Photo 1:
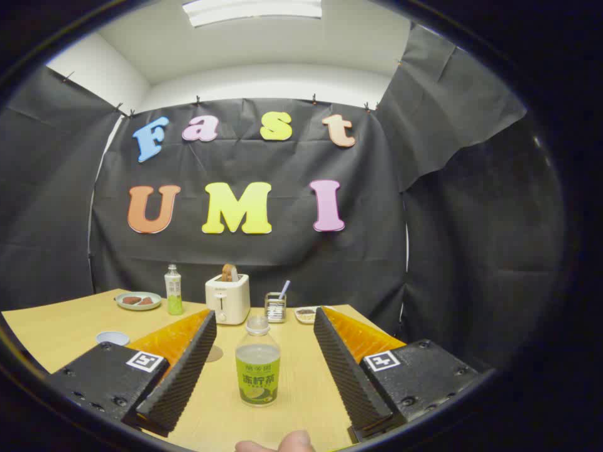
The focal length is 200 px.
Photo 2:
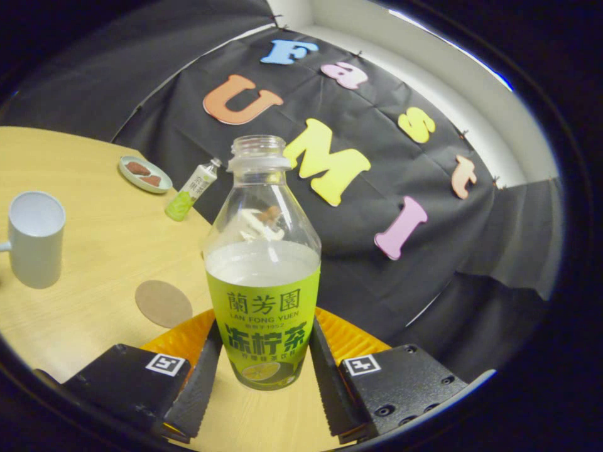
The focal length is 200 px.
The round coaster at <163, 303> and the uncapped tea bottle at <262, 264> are 26.9 cm apart.
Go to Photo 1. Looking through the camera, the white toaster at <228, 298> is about 55.4 cm away.
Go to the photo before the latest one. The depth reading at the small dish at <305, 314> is 62.4 cm.
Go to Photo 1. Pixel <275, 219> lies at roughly 90.5 cm from the camera.
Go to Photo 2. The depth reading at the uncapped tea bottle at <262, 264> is 8.6 cm.
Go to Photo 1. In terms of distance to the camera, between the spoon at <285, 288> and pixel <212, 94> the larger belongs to pixel <212, 94>.
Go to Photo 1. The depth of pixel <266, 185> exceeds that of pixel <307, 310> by 26.9 cm.
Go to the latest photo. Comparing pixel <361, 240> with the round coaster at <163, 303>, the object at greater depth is pixel <361, 240>.
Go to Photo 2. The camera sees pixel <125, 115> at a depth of 51.2 cm.
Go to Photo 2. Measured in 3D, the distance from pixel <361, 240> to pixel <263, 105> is 71.4 cm.
